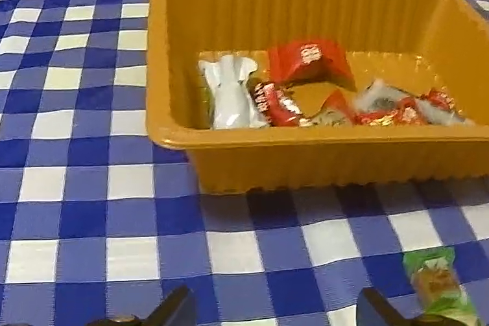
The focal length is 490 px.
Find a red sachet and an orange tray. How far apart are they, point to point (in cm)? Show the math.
Red sachet: at (310, 60), depth ≈ 35.9 cm
Orange tray: at (418, 37), depth ≈ 42.4 cm
Offset in the image plane ≈ 11.4 cm
Depth offset = 42.4 − 35.9 = 6.5 cm
Straight-line distance = √(offset in the image plane² + depth offset²) = √(11.4² + 6.5²) = 13.1 cm
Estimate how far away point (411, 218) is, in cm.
29.1
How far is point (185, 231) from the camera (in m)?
0.26
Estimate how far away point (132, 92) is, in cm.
34.2
